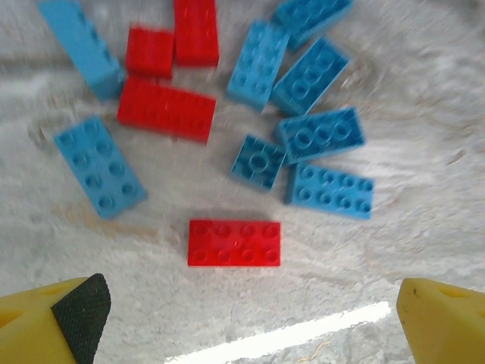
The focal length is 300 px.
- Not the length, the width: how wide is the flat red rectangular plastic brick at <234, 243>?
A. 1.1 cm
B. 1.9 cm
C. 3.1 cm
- C.
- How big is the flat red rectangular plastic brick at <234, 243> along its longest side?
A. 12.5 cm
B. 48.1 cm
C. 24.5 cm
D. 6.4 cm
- D.
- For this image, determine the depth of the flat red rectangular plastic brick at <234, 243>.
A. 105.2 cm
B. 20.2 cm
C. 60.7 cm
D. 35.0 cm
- B.
